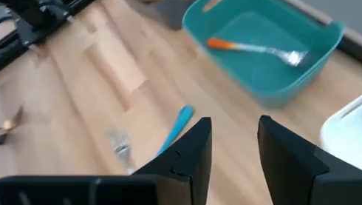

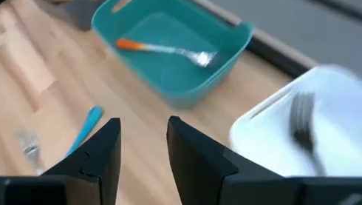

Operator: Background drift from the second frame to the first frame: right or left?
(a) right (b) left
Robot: (a) right
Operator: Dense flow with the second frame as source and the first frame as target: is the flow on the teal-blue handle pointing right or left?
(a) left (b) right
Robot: (b) right
